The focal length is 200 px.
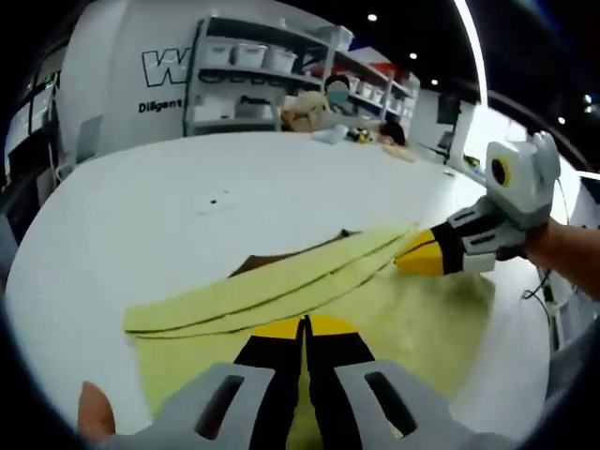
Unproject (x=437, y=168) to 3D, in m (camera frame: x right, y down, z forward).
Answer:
(0.828, -0.347, 1.009)

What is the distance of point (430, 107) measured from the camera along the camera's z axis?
3.90 metres

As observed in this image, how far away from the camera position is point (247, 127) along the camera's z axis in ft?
7.37

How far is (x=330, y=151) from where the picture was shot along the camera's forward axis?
671 millimetres

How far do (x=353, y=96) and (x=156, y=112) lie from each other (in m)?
2.60

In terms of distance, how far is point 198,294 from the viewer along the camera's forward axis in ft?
0.42

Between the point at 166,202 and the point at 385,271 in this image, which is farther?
the point at 166,202

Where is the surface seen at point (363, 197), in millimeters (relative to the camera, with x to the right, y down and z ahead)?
(110, -50, 360)

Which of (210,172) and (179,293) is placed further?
(210,172)

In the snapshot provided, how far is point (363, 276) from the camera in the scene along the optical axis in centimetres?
17.8

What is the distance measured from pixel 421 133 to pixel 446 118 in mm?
3394

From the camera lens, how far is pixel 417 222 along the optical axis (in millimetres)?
305

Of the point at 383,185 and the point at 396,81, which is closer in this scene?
the point at 383,185

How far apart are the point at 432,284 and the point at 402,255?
5.8 cm

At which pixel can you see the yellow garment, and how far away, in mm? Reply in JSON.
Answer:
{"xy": [308, 281], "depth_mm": 162}

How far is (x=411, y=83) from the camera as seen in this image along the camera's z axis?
3357 millimetres

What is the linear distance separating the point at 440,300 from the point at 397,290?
0.05m

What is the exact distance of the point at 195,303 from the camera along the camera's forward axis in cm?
12.2
